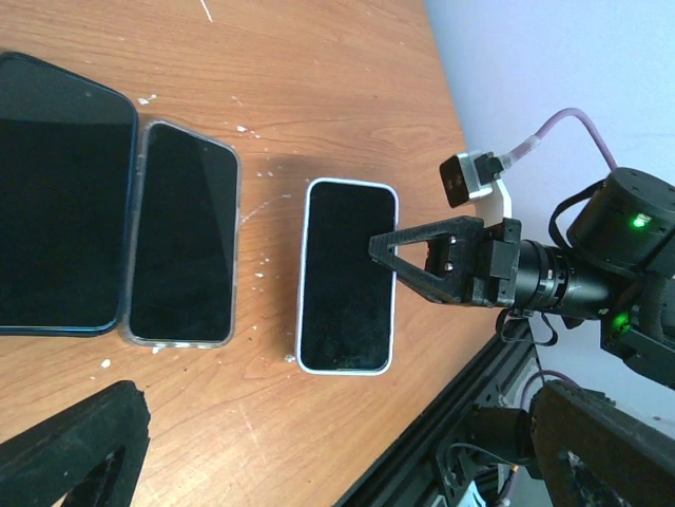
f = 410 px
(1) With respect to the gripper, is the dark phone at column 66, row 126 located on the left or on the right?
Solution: left
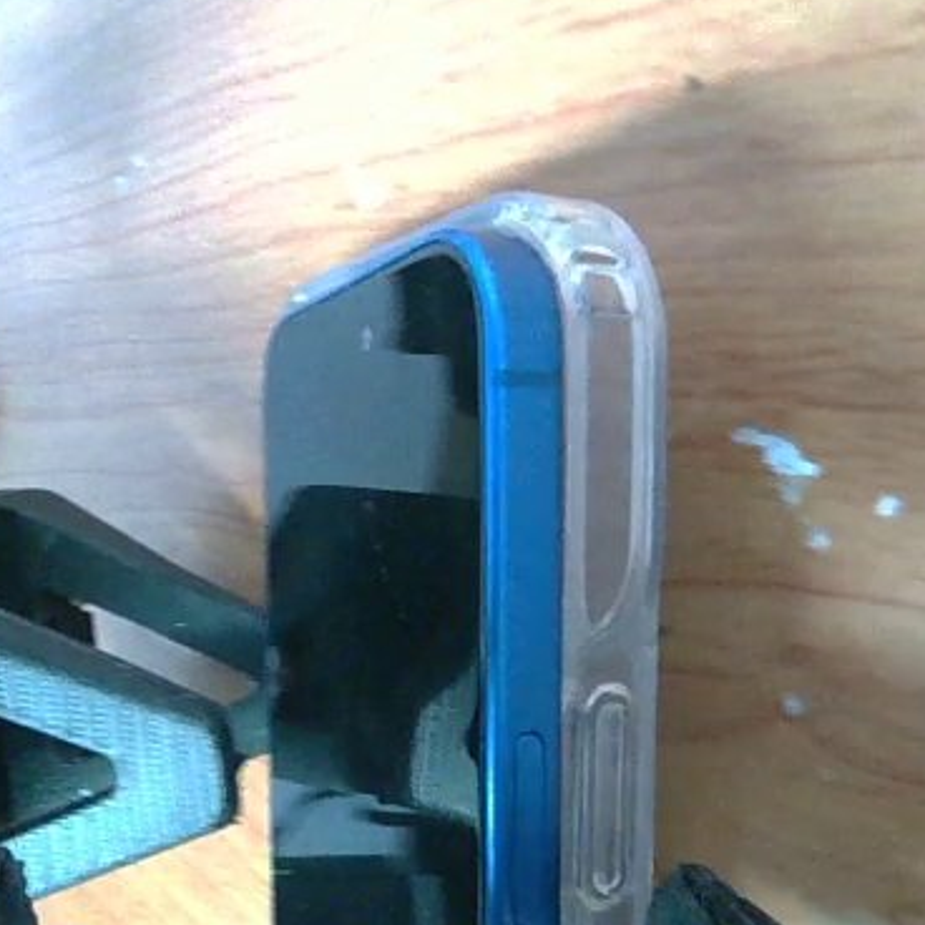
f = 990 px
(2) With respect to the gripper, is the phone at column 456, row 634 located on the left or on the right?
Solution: right
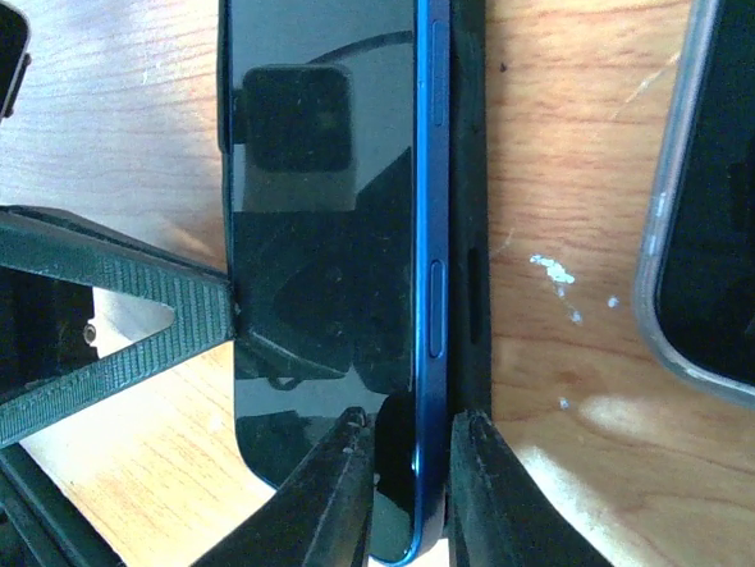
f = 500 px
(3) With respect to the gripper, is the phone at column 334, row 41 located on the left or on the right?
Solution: left
